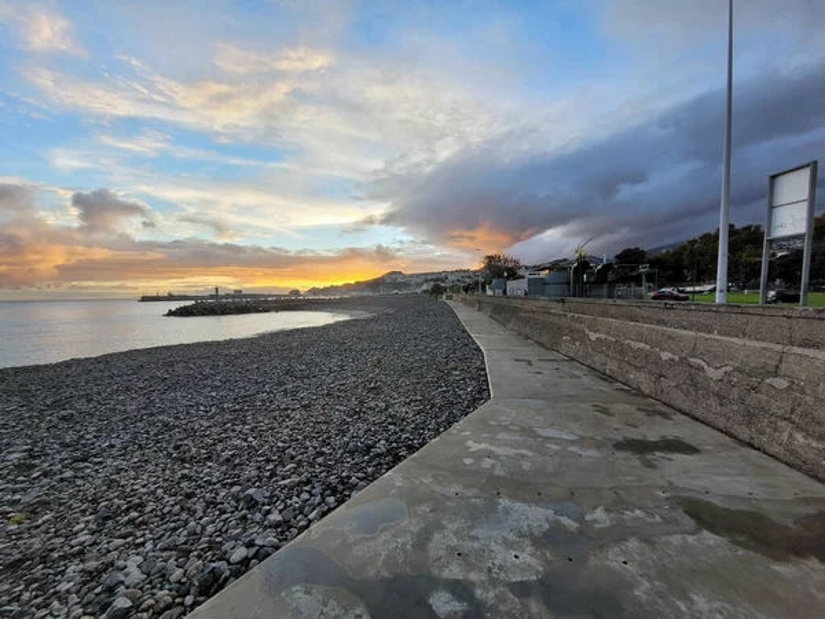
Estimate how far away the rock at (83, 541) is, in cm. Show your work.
Edge pixels: (70, 544), (93, 537)
Physical size ≈ 20.2 cm
Size in the image = √((93 − 70)² + (544 − 537)²) = 24 px
Focal length ≈ 360 px
Distance from the camera = focal length × physical size / size in the image = 360 × 20.2 / 24 = 303.0 cm
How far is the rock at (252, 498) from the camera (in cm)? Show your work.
Edge pixels: (242, 497), (266, 497)
Physical size ≈ 23.2 cm
Size in the image = 266 − 242 = 24 px
Distance from the camera = focal length × physical size / size in the image = 360 × 23.2 / 24 = 348.0 cm
